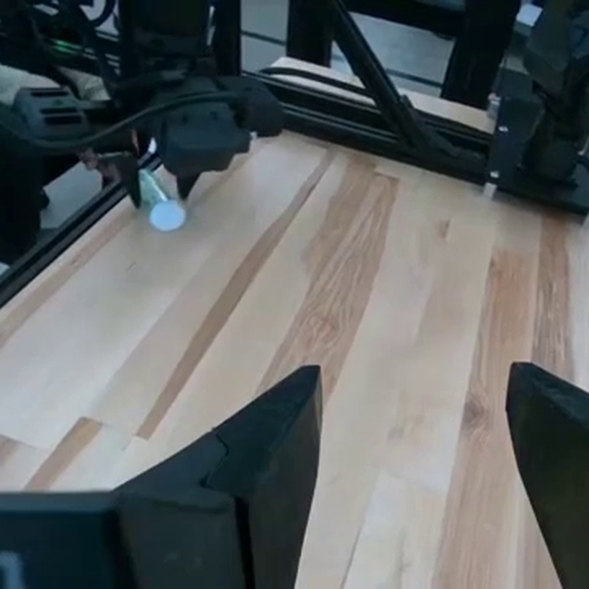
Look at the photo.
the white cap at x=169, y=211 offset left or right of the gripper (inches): left: 7
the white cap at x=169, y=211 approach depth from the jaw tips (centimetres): 34
